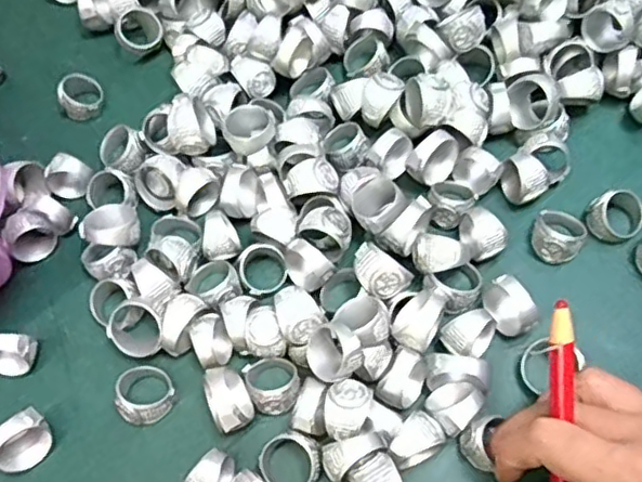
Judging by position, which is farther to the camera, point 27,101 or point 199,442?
point 27,101

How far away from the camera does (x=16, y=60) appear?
411 mm

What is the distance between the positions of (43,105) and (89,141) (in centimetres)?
3.9

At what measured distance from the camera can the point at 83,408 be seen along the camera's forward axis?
1.006 feet

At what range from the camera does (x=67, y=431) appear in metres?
0.302

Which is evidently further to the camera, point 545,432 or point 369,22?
point 369,22

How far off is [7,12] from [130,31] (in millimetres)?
86

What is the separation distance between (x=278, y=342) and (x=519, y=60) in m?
0.193

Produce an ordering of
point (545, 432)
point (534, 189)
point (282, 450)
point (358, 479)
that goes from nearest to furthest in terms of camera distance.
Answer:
point (545, 432), point (358, 479), point (282, 450), point (534, 189)

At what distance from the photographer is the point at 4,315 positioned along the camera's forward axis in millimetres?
334

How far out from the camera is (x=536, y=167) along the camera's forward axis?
32.2cm

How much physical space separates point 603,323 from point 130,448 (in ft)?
0.750

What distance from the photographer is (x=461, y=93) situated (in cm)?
34.0

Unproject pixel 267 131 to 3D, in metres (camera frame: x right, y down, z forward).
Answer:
(-0.027, -0.055, 0.340)

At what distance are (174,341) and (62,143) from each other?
0.152 metres

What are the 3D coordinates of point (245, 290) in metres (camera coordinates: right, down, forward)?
(-0.037, 0.024, 0.317)

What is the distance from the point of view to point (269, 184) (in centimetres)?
32.9

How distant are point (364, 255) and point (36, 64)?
0.799 feet

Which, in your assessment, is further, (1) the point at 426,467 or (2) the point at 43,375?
(2) the point at 43,375

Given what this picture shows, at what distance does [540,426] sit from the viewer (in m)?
0.231

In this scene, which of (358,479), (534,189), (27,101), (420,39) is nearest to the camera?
(358,479)

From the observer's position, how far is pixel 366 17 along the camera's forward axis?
0.376 metres

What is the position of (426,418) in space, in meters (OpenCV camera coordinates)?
(0.044, 0.075, 0.271)
